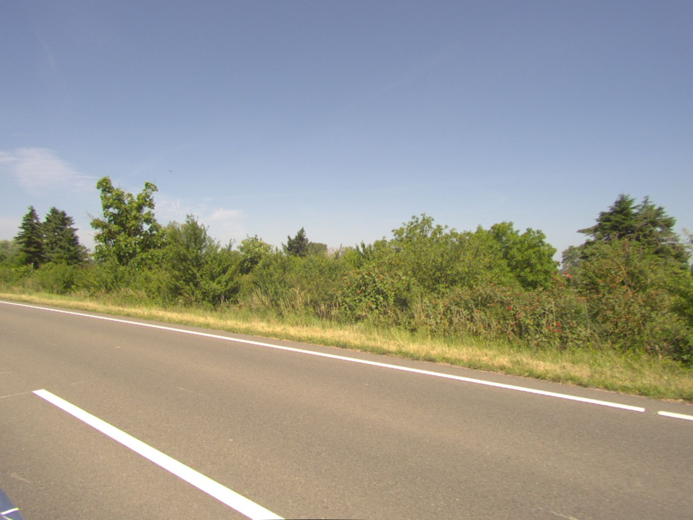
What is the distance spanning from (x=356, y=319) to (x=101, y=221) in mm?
17014

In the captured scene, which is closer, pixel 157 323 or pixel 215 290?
pixel 157 323

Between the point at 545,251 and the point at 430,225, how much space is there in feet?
41.5

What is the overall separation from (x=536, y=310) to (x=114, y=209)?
776 inches

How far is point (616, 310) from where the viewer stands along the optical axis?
29.0 ft

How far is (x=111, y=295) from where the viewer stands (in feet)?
60.2

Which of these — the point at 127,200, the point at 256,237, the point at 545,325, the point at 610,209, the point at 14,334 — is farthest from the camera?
the point at 610,209

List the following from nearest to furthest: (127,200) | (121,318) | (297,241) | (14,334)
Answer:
(14,334) → (121,318) → (127,200) → (297,241)

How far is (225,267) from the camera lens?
49.0ft

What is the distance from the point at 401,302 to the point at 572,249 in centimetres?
3573

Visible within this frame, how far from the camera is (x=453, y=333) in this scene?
945 cm

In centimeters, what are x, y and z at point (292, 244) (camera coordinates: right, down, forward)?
(-949, -263, 7475)

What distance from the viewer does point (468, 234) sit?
38.7m

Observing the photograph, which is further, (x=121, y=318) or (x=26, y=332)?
(x=121, y=318)

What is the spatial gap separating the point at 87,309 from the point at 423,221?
30.9 metres

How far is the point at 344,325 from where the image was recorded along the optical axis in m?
10.7

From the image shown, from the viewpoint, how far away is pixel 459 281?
12922mm

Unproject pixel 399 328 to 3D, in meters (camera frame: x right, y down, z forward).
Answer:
(1.23, 1.58, 10.35)

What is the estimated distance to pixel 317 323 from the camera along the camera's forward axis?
10.8m

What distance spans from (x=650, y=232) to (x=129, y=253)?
39408mm

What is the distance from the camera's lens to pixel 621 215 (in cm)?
3807

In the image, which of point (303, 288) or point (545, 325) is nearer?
point (545, 325)

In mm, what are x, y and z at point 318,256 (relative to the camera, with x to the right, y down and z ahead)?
(-937, -115, 14517)
